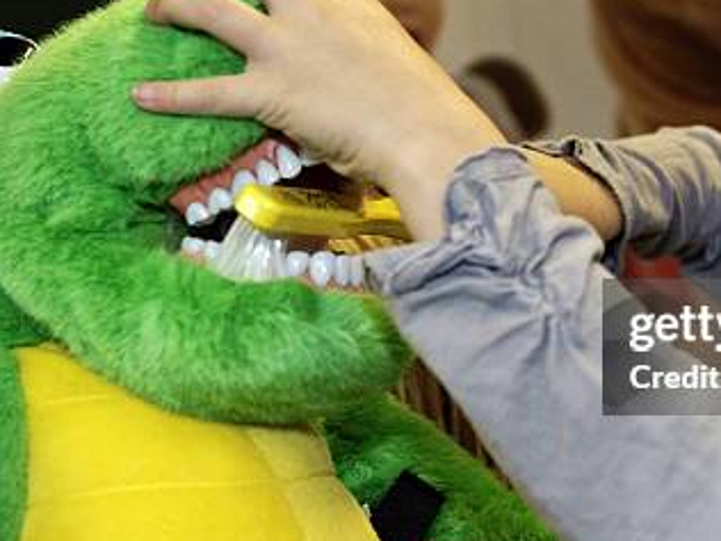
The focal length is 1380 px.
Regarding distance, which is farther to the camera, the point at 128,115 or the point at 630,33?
the point at 630,33

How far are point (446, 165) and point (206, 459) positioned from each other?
0.49 ft

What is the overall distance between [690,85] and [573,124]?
24cm

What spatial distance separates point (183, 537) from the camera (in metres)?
0.53

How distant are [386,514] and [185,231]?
0.17 meters

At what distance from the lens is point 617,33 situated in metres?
2.30

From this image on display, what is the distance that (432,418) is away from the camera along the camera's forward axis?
0.78m

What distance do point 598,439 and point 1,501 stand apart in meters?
0.23

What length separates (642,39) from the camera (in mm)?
2326

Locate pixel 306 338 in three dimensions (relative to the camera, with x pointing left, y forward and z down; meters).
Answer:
(0.02, 0.52, 0.03)

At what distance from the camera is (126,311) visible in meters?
0.54

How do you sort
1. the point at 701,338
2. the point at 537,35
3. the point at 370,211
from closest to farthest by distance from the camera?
the point at 370,211 < the point at 701,338 < the point at 537,35

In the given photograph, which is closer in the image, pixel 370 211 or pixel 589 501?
pixel 589 501

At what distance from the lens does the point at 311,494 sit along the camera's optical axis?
58cm

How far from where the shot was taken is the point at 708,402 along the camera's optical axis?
54 cm

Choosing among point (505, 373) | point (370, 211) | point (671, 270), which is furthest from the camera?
point (671, 270)

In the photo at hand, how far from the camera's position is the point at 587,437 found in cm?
51

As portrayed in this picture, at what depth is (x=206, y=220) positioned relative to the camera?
575 millimetres

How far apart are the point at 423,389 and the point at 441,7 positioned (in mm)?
1540

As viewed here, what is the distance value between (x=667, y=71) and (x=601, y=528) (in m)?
1.93

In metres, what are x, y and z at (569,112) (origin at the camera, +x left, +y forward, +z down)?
(-0.35, 2.28, -0.26)

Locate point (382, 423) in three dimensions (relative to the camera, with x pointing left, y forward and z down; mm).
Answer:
(-11, 685, 75)
